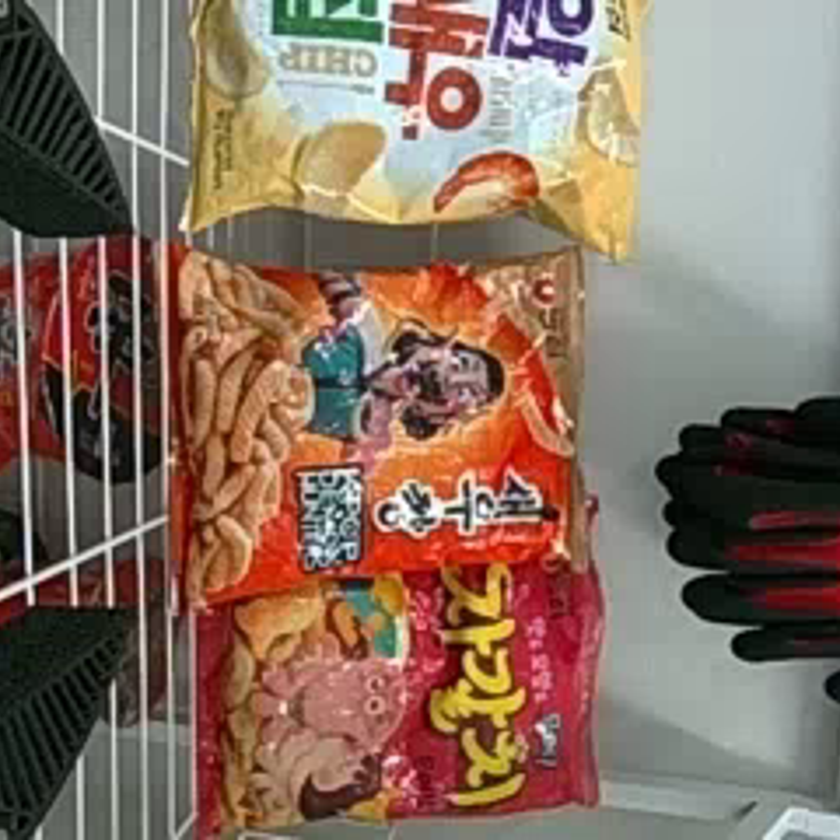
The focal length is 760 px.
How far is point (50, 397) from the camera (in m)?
0.372
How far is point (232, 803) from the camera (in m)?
0.388
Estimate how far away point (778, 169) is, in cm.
41.6
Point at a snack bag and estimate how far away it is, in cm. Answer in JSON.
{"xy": [397, 113], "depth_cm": 35.5}
